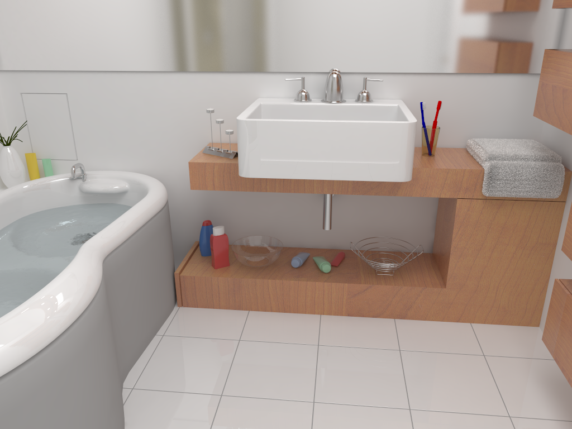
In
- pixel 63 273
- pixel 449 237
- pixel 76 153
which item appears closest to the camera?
pixel 63 273

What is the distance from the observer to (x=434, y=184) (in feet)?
6.54

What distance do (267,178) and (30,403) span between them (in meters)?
1.23

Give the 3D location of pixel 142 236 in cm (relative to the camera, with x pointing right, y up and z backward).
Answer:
(-56, -9, -195)

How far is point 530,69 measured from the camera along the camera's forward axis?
2123mm

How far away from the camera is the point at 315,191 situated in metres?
2.06

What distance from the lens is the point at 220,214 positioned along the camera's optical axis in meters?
2.54

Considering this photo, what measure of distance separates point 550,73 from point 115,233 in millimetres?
1649

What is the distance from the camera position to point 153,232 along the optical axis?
2.05 meters

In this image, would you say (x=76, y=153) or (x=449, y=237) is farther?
(x=76, y=153)

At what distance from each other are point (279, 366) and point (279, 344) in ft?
0.46

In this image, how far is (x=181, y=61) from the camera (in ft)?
7.46

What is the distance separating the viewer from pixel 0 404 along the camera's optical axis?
3.35 ft

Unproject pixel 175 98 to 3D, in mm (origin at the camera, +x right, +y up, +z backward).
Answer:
(-525, 549, -2345)

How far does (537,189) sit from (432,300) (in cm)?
64

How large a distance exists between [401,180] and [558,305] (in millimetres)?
662

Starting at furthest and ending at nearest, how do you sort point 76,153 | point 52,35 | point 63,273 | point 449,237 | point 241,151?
point 76,153 > point 52,35 > point 449,237 > point 241,151 > point 63,273

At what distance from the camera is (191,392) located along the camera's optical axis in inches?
70.9

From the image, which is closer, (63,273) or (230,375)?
(63,273)

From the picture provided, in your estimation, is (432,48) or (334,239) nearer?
(432,48)

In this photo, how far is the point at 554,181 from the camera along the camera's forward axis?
190 centimetres

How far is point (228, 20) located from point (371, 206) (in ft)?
3.57

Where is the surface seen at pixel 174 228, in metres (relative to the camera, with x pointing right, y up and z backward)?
(-0.59, -0.07, -2.60)
